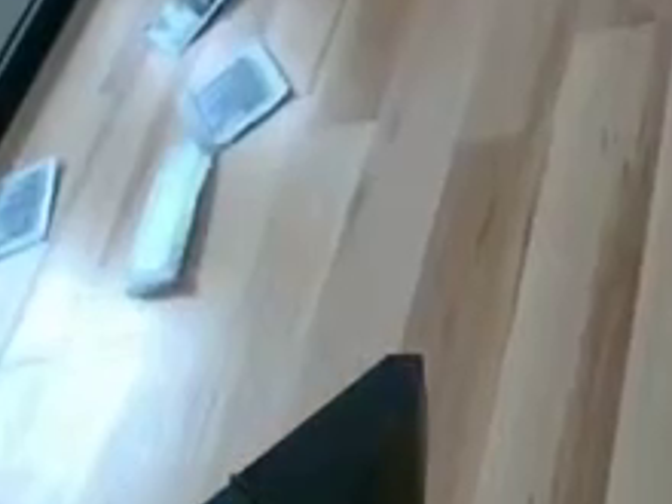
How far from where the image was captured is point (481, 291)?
352 mm

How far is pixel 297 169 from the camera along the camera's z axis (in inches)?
17.59

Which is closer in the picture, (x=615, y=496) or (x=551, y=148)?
(x=615, y=496)

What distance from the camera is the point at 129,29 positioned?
59.8 cm

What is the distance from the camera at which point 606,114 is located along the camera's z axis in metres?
0.362

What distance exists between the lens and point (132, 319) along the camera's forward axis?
17.84 inches

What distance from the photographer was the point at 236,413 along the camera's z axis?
389mm

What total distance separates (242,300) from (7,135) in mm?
256

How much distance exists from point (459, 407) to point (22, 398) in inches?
8.89

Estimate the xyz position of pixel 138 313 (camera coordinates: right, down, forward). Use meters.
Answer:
(-0.085, 0.027, 0.454)

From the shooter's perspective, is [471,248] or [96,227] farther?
[96,227]

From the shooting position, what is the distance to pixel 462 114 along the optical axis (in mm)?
405

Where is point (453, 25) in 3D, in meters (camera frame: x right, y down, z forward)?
(0.053, -0.101, 0.439)

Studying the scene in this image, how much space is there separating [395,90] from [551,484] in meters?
0.204

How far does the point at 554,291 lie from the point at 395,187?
0.095 meters

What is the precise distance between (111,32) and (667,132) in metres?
0.378

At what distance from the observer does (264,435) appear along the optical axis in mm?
375

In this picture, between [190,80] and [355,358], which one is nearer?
[355,358]

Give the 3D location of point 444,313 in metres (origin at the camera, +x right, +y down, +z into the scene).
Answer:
(0.040, 0.022, 0.356)

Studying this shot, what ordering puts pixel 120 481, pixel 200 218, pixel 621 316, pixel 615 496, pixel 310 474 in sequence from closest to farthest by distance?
pixel 310 474 → pixel 615 496 → pixel 621 316 → pixel 120 481 → pixel 200 218

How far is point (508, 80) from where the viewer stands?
401mm

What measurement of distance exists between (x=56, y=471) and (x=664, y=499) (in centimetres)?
25.8

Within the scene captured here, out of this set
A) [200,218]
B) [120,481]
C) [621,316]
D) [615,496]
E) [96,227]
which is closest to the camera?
[615,496]
